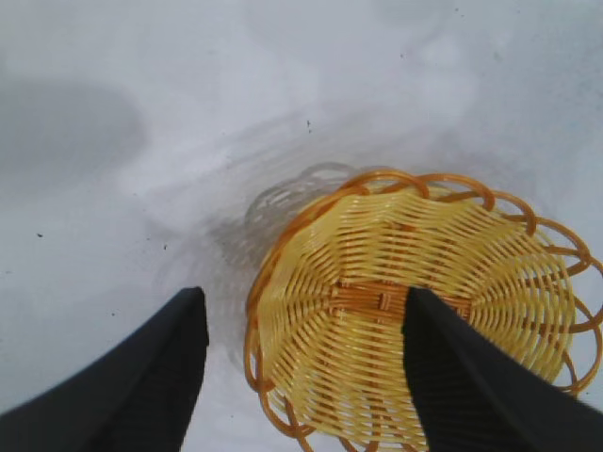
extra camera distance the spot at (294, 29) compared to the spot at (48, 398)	14.4 cm.
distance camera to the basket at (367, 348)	20.5 cm.
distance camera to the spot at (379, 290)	20.4 cm.
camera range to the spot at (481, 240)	20.9 cm.
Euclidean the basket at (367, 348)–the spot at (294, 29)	14.3 cm.
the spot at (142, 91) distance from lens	20.0 cm.
